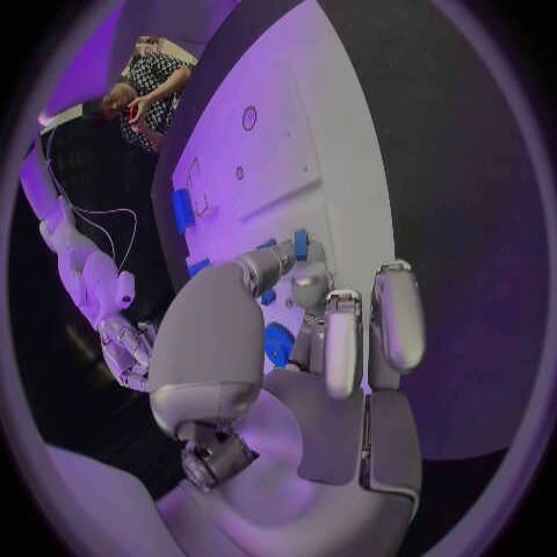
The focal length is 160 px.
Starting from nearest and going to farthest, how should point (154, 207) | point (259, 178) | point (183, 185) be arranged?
point (259, 178), point (183, 185), point (154, 207)

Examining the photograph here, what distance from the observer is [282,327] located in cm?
19.3

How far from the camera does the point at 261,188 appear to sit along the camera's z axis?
0.150 meters

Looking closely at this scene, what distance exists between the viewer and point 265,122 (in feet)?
0.411

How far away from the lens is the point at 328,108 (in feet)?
0.315

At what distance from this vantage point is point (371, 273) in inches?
4.53

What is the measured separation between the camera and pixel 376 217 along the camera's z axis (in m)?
0.103

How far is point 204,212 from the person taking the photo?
21.1cm

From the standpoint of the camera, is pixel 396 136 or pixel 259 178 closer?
pixel 396 136

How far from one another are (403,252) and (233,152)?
0.625 ft

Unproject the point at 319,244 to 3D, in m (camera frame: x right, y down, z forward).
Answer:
(0.034, -0.024, 0.131)

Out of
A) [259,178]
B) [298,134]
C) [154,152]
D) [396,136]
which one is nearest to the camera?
[396,136]

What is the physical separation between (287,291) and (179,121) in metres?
0.377

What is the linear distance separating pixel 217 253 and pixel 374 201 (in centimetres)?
21.7

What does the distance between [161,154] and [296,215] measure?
486 mm

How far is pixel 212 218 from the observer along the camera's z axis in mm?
223

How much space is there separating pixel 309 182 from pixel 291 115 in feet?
0.176

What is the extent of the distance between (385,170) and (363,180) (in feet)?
0.061

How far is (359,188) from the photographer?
0.342 ft

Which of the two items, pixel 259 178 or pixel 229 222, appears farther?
pixel 229 222

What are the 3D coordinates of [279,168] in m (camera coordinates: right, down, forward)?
(-0.001, -0.081, 0.132)

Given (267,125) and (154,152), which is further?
(154,152)

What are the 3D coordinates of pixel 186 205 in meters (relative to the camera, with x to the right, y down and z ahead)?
(-0.174, -0.109, 0.252)
